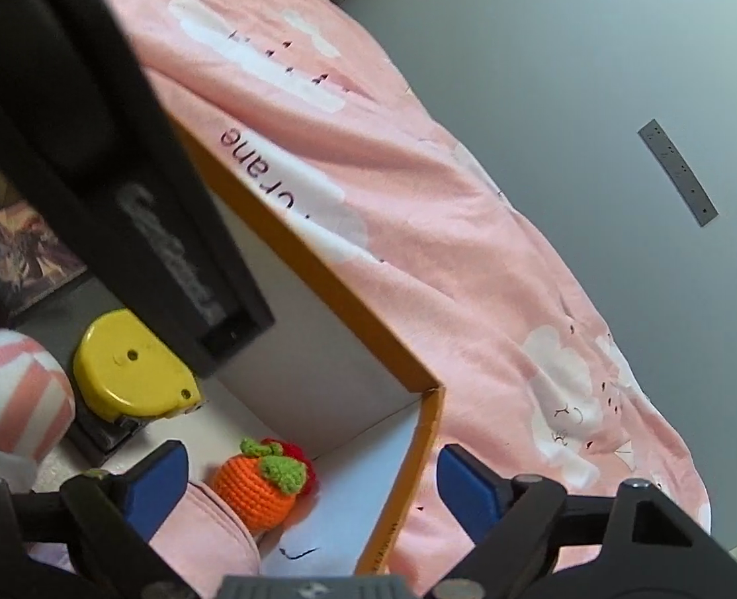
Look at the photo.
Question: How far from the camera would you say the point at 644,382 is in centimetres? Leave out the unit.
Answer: 179.7

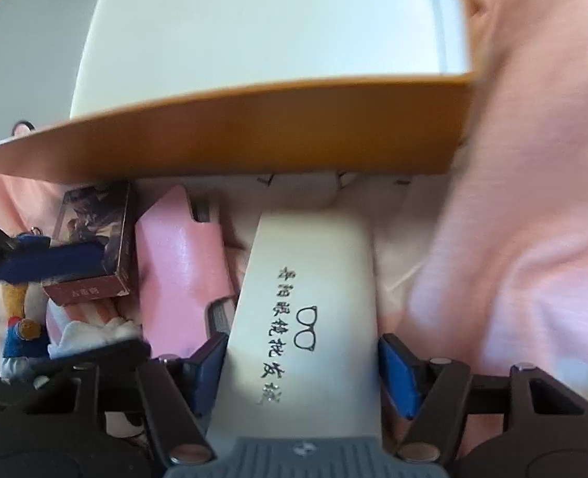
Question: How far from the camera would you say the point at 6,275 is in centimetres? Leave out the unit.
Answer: 14.0

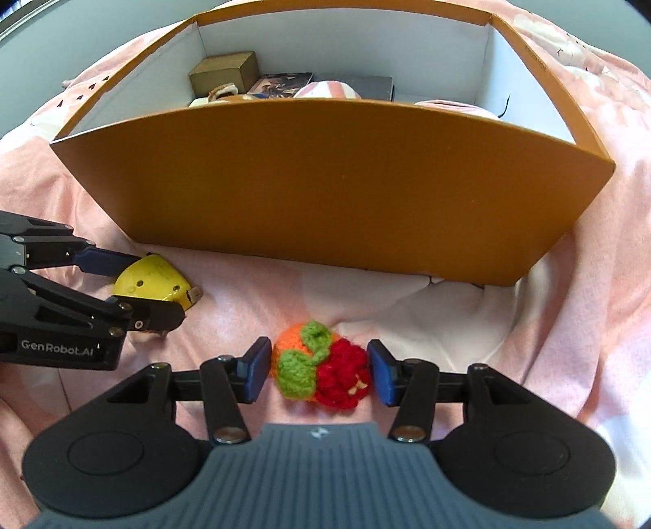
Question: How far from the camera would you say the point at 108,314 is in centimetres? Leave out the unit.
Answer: 11.8

